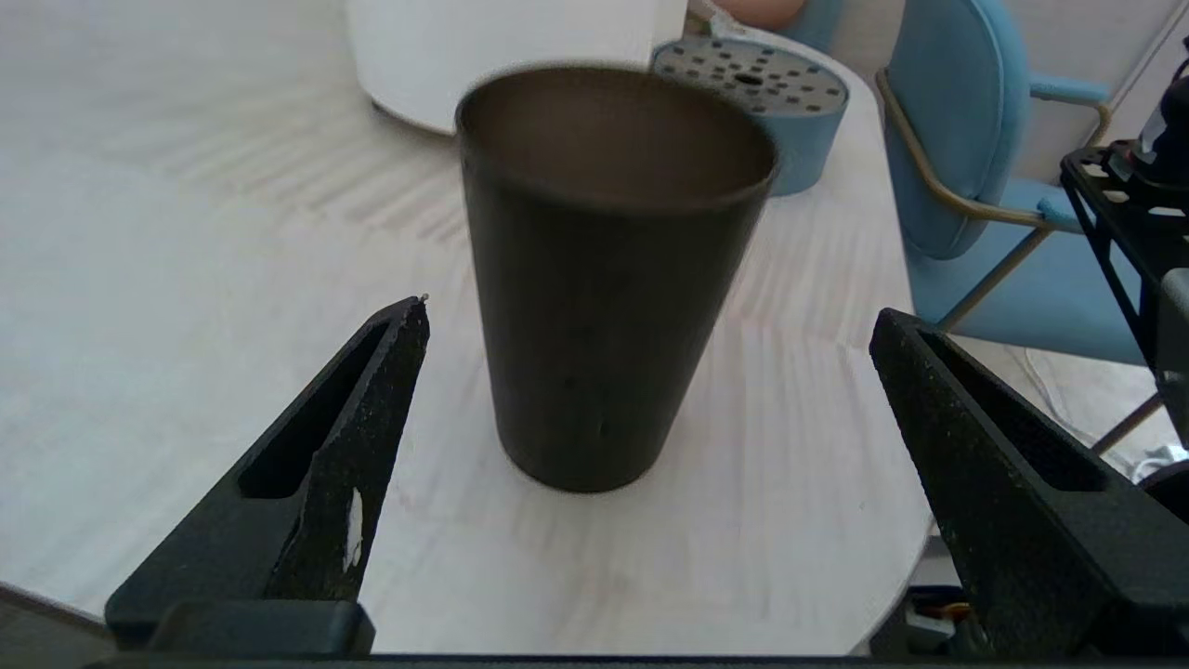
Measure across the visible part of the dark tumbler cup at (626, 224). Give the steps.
Actual size ≈ 12.9 cm
Edge pixels: (608, 68), (654, 461)
Apparent size = √((654 - 608)² + (461 - 68)²) = 396 px
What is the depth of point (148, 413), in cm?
22.9
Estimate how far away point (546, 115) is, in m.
0.174
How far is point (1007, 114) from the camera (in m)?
0.714
